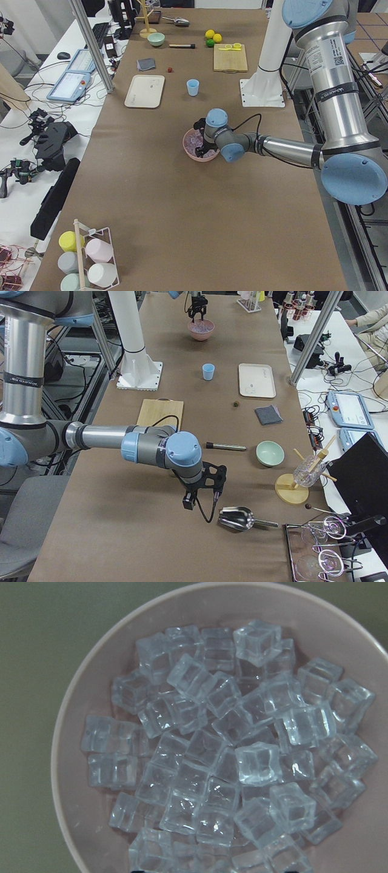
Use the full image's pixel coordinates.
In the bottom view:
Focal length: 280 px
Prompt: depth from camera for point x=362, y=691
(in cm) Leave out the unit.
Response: 17.9

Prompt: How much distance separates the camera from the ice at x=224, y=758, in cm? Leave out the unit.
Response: 20.4

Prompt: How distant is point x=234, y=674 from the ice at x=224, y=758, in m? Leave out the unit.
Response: 0.061

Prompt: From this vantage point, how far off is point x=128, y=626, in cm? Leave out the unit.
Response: 16.6

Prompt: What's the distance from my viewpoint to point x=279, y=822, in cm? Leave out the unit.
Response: 18.8

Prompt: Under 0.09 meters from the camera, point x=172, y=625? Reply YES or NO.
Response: NO

